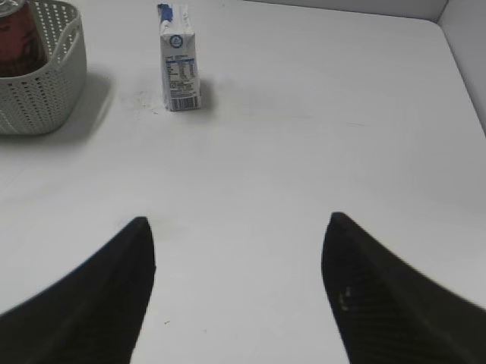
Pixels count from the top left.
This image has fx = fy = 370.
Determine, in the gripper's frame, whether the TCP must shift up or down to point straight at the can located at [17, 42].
up
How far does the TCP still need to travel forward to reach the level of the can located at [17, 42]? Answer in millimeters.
287 mm
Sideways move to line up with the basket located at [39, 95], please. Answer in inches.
left by 7.7 in
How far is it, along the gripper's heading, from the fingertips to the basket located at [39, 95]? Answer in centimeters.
27.8 cm
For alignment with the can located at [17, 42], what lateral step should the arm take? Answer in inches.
left by 8.3 in
